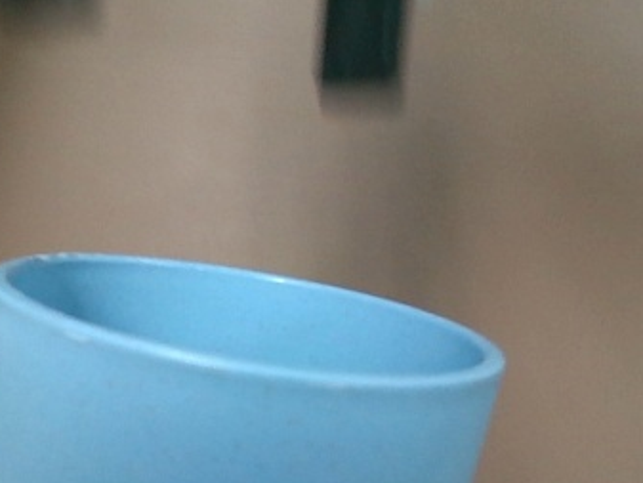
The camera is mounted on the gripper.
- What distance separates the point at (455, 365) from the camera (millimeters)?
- 126 mm
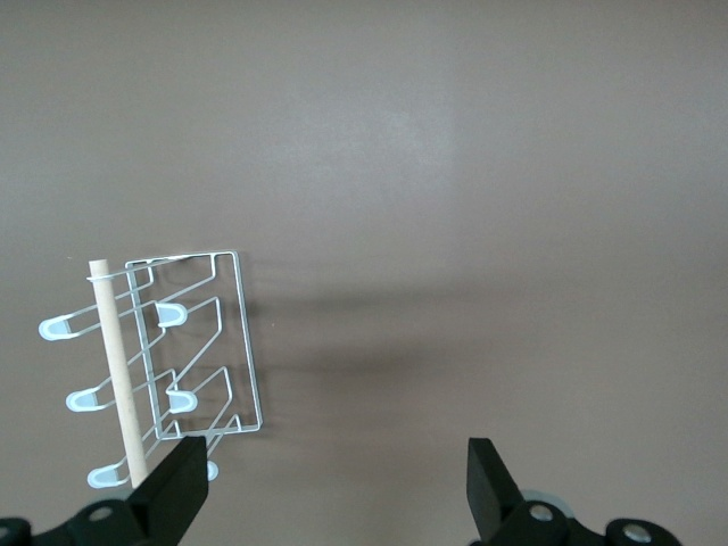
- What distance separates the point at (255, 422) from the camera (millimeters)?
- 558 mm
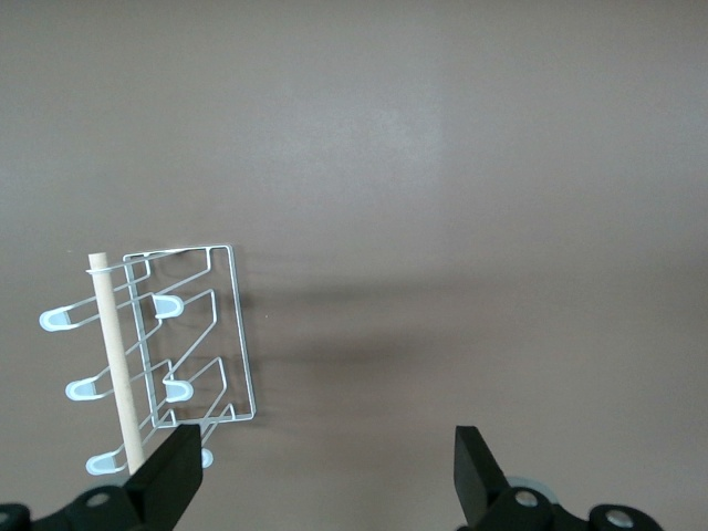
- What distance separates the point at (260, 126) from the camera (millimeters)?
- 503 mm
